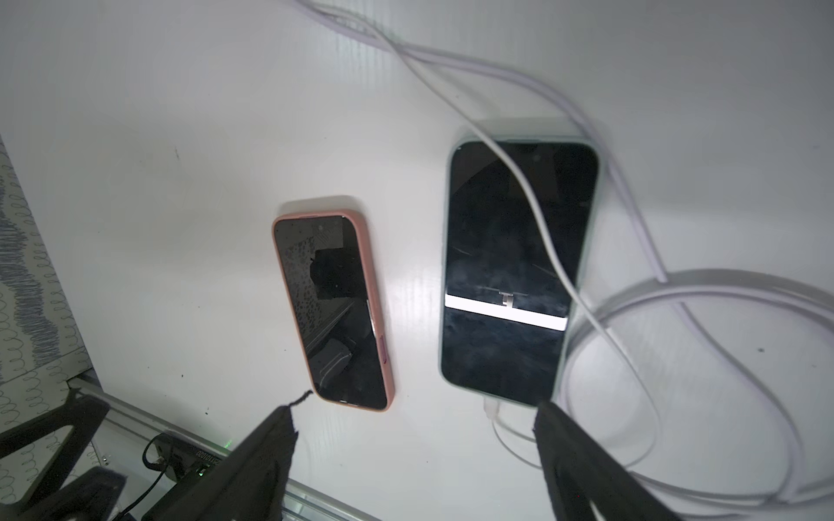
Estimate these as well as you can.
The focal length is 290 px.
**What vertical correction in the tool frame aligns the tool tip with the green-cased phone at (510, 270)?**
up by 5 millimeters

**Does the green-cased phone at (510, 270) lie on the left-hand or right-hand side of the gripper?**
right

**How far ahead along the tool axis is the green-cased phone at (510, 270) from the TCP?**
88 millimeters

